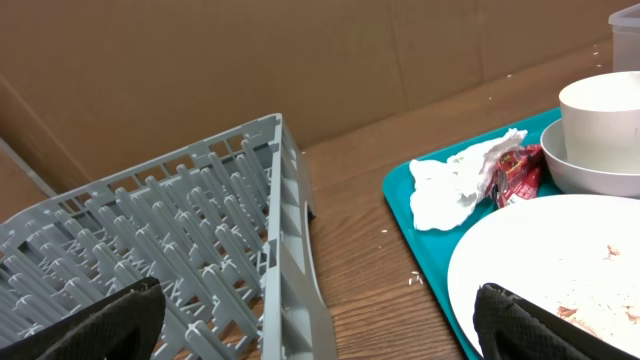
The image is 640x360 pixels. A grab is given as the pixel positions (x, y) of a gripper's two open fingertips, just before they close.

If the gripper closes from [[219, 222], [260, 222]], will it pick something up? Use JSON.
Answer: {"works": true}

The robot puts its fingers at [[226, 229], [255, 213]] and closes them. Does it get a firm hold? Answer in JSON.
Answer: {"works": true}

